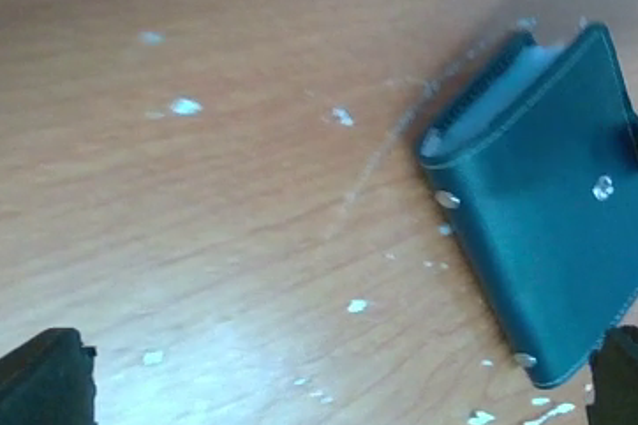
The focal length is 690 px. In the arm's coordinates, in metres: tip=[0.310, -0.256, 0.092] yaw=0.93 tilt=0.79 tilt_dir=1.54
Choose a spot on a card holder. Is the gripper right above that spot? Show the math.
Card holder: at (540, 161)
Spot straight below the gripper: (114, 267)
Error right in the picture ≈ 0.124 m
Error up in the picture ≈ 0.020 m
Picture right, in the arm's axes = (cos(yaw), sin(yaw)) = (cos(0.93), sin(0.93)) = (0.598, 0.802)
Picture up, in the arm's axes = (-sin(yaw), cos(yaw)) = (-0.802, 0.598)
Move = error right × picture right + error up × picture up = 0.124 × (0.598, 0.802) + 0.020 × (-0.802, 0.598) = (0.058, 0.111) m
New position = tip + move = (0.310, -0.256) + (0.058, 0.111) = (0.368, -0.145) m
Length of the move = √(0.058² + 0.111²) = 0.125 m
Lined up (within 0.02 m)? 0.125 ≥ 0.02, so no
